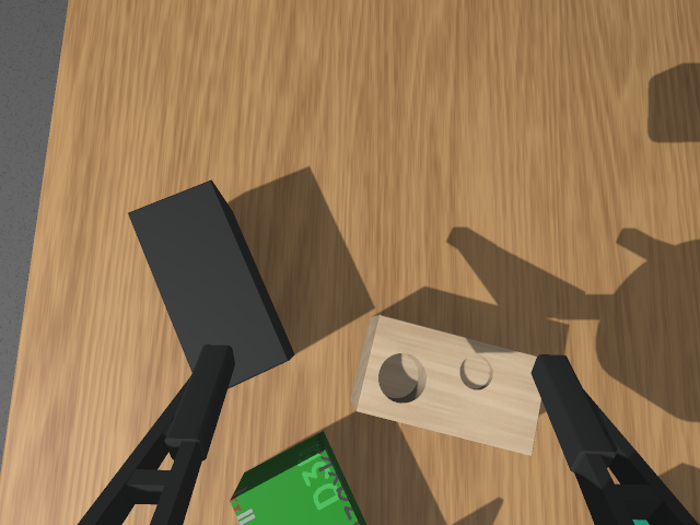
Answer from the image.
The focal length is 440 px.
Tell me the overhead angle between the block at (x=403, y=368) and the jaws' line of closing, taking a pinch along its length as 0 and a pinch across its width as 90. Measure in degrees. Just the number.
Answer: 13
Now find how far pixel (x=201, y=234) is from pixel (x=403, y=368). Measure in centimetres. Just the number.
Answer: 13.2
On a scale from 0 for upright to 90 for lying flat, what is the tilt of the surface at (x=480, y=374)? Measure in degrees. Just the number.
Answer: 90
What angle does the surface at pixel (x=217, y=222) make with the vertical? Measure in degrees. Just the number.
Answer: 90
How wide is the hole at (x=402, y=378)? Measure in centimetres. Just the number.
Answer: 2.6
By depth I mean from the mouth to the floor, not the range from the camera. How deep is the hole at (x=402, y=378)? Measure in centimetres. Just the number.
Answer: 1.9
